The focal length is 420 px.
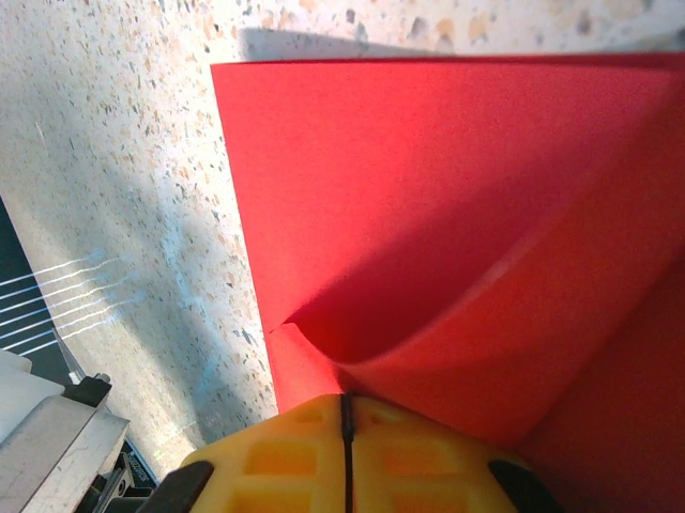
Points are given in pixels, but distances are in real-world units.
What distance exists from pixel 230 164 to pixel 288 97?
0.028 meters

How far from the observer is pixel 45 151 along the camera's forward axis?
23.2cm

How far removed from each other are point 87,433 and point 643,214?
0.126 metres

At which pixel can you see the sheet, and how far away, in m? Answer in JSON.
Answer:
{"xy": [428, 193], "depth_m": 0.061}

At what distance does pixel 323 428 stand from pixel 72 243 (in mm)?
266

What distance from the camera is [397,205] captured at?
0.065 meters

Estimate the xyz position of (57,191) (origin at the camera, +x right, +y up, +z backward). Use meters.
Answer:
(-0.171, 0.041, -0.247)

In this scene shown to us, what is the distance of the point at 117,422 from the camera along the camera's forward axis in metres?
0.113

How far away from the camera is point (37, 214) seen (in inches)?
13.07

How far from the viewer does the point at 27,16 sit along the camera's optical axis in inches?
6.62

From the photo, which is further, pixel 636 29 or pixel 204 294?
pixel 204 294

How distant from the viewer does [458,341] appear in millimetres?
67

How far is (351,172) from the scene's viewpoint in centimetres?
6.9

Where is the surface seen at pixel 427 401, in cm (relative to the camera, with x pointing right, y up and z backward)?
(1.5, -2.6, -7.6)

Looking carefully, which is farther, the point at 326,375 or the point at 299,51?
the point at 326,375

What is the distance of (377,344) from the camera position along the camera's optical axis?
0.082 meters

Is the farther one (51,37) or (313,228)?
(51,37)

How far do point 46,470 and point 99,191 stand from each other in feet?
0.406
